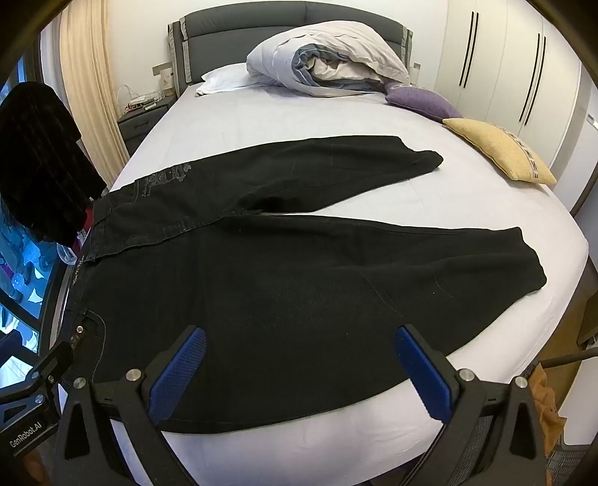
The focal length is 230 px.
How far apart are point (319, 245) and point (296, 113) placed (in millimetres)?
552

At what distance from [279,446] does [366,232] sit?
27.2 cm

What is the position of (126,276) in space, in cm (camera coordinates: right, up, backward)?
(-23.2, -2.3, -24.2)

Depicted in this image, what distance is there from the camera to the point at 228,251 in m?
0.27

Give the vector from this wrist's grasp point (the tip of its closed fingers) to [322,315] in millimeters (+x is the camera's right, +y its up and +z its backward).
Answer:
(23, -22, -103)

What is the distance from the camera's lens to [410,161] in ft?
1.37

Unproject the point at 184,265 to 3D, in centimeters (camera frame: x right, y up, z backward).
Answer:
(-14.2, -0.8, -25.7)

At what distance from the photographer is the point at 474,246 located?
0.981 feet

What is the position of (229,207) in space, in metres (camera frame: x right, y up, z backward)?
(-0.101, 0.074, -0.314)

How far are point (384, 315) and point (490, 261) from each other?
235 mm

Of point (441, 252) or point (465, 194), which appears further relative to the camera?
point (465, 194)

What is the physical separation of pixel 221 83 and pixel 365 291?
127.4cm

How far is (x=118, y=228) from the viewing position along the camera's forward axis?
285 millimetres

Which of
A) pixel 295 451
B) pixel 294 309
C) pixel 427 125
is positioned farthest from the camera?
pixel 427 125

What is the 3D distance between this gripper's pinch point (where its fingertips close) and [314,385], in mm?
106

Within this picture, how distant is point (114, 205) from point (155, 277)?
0.22 meters

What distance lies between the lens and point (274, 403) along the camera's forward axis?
18.2cm

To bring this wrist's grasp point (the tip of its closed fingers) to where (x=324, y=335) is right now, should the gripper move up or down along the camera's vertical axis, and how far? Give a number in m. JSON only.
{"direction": "down", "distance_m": 0.040}

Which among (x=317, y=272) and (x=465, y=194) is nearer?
(x=317, y=272)

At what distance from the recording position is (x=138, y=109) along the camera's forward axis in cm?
119.6

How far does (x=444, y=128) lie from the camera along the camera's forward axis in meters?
0.66

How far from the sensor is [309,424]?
17.4cm

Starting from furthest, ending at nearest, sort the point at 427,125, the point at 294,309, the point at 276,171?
the point at 427,125
the point at 276,171
the point at 294,309

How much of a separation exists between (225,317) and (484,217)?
0.50m

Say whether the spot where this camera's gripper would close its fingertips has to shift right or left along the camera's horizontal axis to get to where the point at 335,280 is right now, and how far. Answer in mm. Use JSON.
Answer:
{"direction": "right", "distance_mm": 39}

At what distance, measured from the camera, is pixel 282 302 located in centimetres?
23.9

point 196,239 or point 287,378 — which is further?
point 196,239
